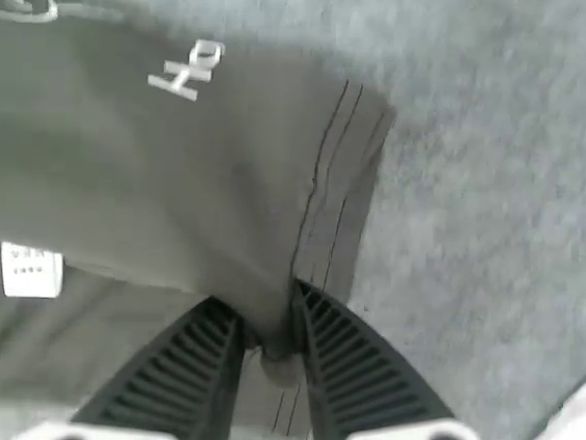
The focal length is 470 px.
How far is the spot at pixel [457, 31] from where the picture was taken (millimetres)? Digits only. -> 207
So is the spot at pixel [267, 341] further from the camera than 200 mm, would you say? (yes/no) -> no
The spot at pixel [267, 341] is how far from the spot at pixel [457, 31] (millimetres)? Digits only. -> 164
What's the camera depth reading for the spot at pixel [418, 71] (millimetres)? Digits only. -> 209
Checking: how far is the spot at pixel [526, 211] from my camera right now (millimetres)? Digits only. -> 221
